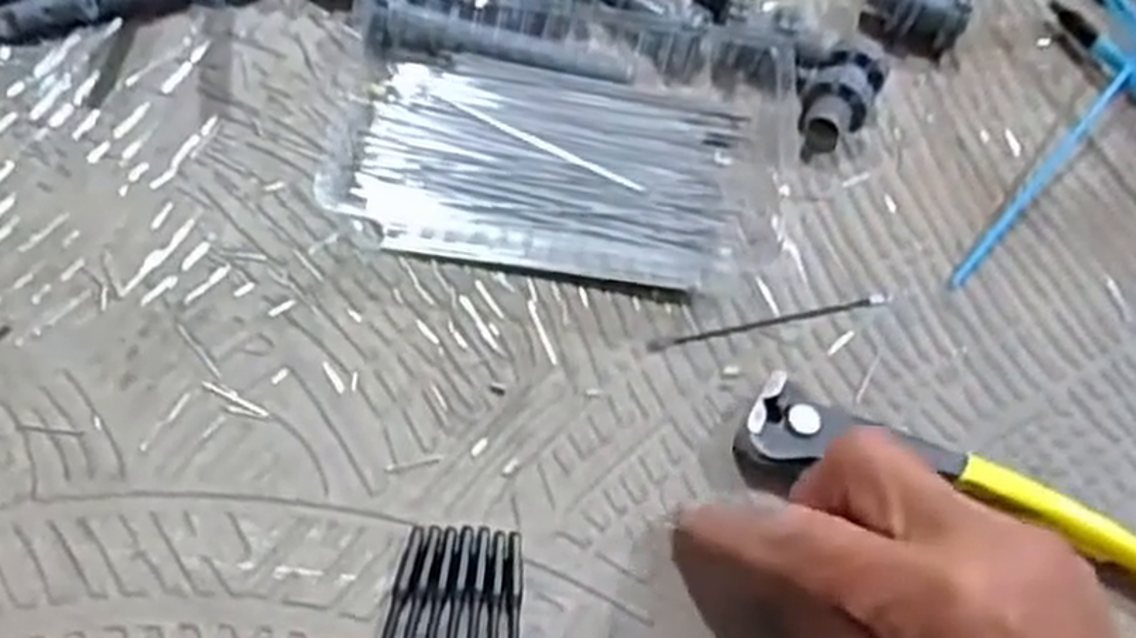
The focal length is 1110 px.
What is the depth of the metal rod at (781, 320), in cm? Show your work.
Edges: (648, 346), (886, 298)
Physical size ≈ 7.8 cm
Size in pixels = √((886 − 648)² + (346 − 298)²) = 243 px
Depth = focal length × physical size ÷ size in pixels = 1110 × 7.8 ÷ 243 = 35.6 cm
